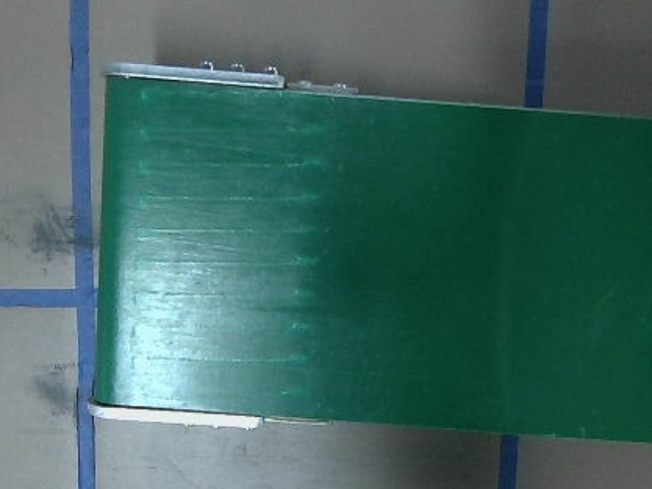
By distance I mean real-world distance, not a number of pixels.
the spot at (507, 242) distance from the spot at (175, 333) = 16 cm.
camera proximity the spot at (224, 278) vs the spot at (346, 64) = The spot at (224, 278).
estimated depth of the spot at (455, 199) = 33 cm.
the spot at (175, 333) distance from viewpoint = 33 cm.
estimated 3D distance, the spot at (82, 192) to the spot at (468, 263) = 21 cm.
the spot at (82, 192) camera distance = 40 cm.
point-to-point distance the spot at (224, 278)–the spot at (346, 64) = 14 cm.
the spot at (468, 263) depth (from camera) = 33 cm.
